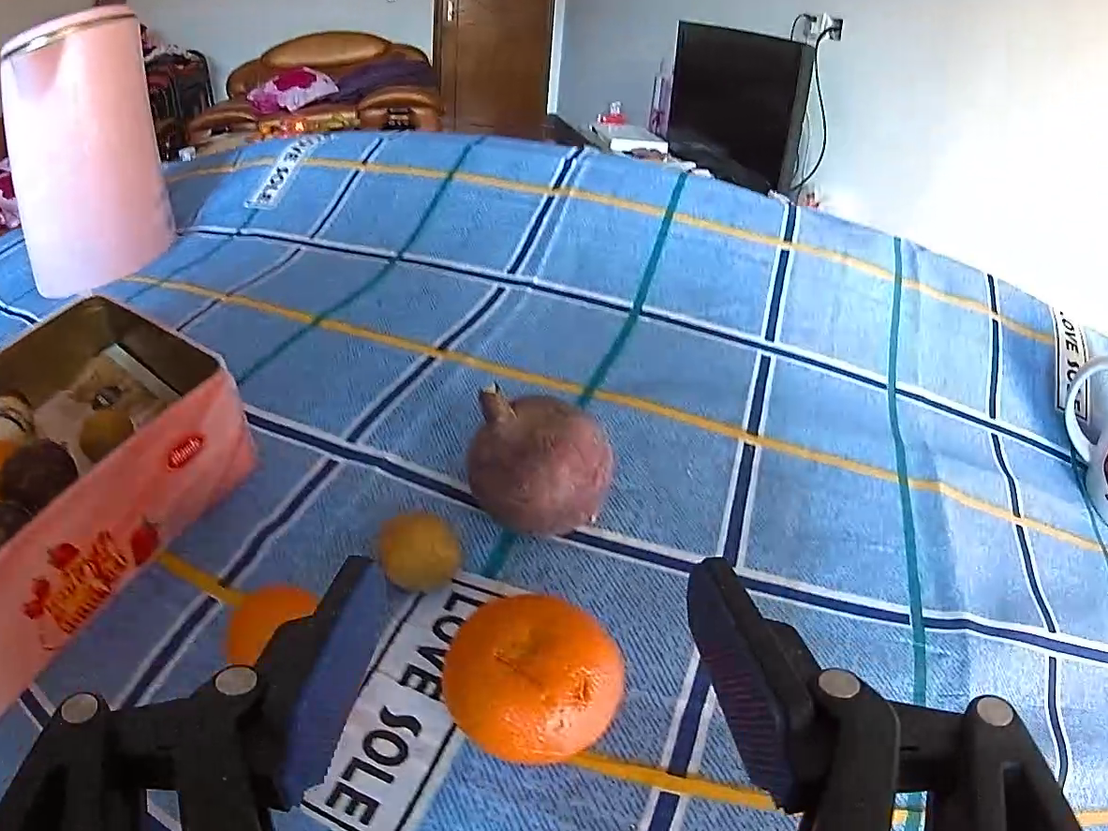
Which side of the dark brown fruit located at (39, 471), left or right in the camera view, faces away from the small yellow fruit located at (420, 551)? left
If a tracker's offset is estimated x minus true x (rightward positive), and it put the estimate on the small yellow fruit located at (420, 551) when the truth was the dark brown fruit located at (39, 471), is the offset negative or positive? positive
